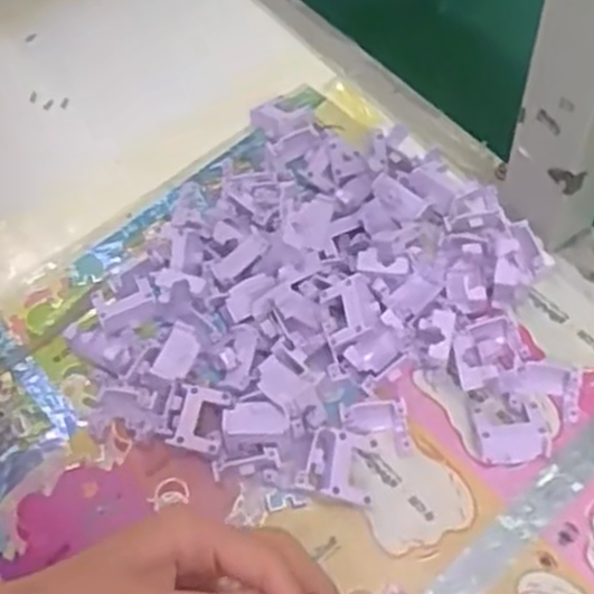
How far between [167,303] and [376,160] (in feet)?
0.509

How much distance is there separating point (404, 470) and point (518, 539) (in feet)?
0.207

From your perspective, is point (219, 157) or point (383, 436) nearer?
point (383, 436)

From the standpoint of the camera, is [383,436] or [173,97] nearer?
[383,436]

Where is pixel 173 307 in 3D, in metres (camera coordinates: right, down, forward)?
(-0.071, 0.005, 0.496)

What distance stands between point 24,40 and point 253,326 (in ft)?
1.067

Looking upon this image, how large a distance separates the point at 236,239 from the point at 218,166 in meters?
0.084

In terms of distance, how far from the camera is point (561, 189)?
0.462m

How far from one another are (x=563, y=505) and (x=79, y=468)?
25.0 centimetres

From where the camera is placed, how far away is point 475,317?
0.481m

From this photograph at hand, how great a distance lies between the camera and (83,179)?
22.23 inches

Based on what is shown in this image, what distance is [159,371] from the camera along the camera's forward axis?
18.41 inches

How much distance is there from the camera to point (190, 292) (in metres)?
0.490

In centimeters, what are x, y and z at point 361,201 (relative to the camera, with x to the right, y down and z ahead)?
(3.9, -5.7, 51.6)

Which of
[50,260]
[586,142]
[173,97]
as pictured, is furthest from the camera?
[173,97]

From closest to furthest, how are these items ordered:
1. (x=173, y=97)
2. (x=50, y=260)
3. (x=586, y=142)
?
1. (x=586, y=142)
2. (x=50, y=260)
3. (x=173, y=97)

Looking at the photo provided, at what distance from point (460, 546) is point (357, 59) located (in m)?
0.346

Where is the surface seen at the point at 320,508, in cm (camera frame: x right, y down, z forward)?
(1.2, 10.6, 45.0)

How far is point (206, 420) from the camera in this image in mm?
466

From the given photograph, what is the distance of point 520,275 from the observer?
473 millimetres

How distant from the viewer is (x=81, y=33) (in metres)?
0.638

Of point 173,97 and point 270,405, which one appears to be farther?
point 173,97

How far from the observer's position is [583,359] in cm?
47.8
